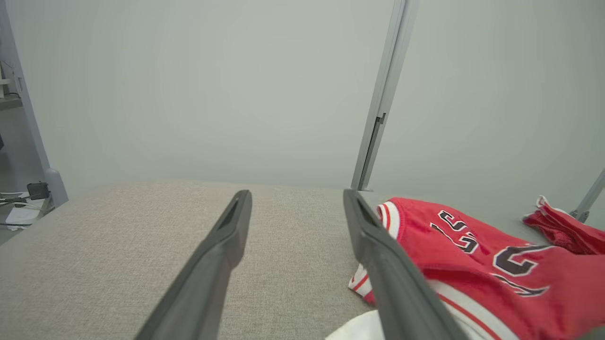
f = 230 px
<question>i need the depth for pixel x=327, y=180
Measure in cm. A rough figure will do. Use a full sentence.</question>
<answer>Pixel x=327, y=180 appears at a camera distance of 78 cm.</answer>
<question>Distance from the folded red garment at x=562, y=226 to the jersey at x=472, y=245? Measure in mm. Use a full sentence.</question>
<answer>The distance separating the jersey at x=472, y=245 and the folded red garment at x=562, y=226 is roughly 254 mm.</answer>
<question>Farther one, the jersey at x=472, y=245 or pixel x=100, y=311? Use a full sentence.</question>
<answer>Of the two, the jersey at x=472, y=245 and pixel x=100, y=311, the farther is the jersey at x=472, y=245.</answer>
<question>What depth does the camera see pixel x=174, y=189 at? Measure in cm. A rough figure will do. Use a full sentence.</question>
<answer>The estimated depth of pixel x=174, y=189 from the camera is 41 cm.</answer>
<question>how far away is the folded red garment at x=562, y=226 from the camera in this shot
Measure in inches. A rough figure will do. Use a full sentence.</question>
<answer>The folded red garment at x=562, y=226 is at a depth of 15 in.</answer>
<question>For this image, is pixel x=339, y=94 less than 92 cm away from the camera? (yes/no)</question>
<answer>Yes.</answer>
